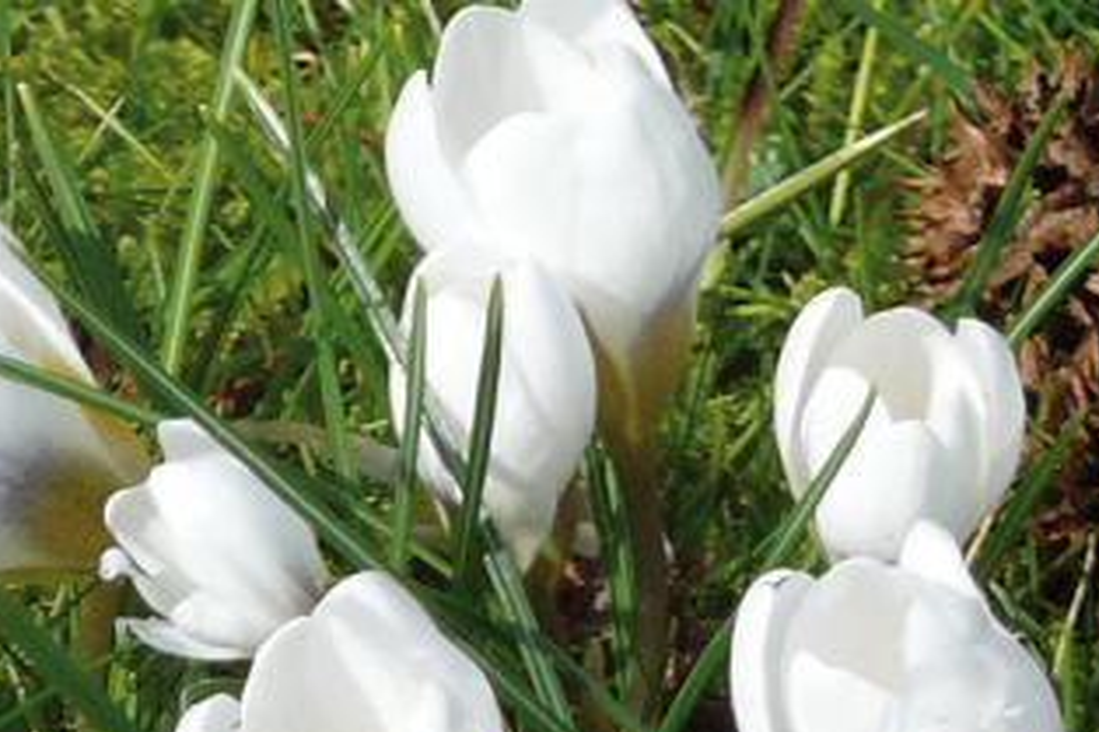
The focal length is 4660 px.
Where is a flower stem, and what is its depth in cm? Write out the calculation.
Position in the image: (645, 548)
Edge pixels: (635, 408), (652, 698)
Apparent size = sqrt((652 - 635)**2 + (698 - 408)**2) = 290 px
Actual size ~ 2.8 cm
Distance from the camera = focal length * actual size / apparent size = 4660 * 2.8 / 290 = 45.0 cm
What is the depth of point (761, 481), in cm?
54.9
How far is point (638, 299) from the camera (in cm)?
42.6
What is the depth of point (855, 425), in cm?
41.4
